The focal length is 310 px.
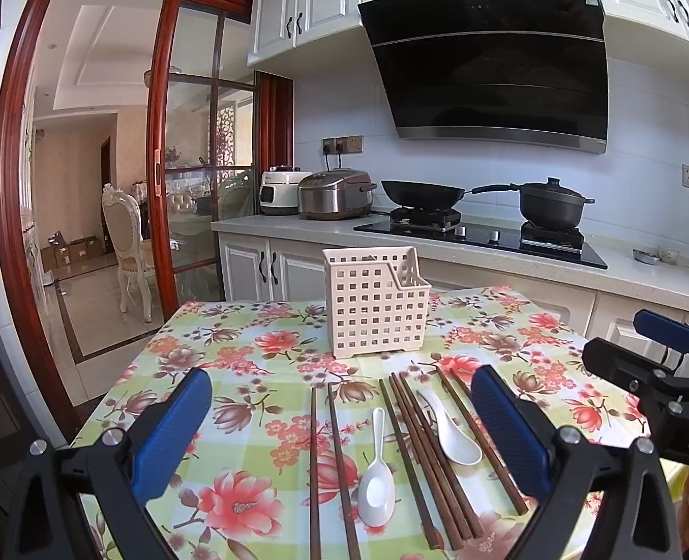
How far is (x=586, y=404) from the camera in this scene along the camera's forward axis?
307 mm

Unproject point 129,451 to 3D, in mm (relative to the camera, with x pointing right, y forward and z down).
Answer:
(-59, 62, 47)

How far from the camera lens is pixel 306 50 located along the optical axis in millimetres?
1200

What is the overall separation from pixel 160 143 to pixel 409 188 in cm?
113.2

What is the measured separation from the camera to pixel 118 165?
3.757 meters

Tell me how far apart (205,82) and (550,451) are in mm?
1855

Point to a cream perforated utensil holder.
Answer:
(377, 301)

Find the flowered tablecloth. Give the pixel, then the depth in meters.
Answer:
(242,354), 0.467 meters

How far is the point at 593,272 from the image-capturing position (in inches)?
22.75

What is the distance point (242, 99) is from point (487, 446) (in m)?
1.929

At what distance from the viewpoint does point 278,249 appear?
1199 millimetres

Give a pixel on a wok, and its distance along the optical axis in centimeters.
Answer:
(420, 192), 99.4 centimeters

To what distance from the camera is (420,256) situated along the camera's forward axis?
2.772 feet

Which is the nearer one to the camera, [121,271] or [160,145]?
[160,145]

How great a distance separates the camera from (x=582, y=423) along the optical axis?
0.278 meters

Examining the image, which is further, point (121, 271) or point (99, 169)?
point (99, 169)

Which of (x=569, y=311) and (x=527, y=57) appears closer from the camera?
(x=569, y=311)

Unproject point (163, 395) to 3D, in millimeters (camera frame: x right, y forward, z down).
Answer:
(-242, 350, 155)

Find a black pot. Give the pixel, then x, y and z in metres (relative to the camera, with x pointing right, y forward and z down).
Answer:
[555,204], at (0.628, 0.765, -0.225)

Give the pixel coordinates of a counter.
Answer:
(293,225)

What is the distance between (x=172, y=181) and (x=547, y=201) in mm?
1585

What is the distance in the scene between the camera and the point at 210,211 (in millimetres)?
1574

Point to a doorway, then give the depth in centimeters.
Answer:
(89,202), 419.7 centimeters
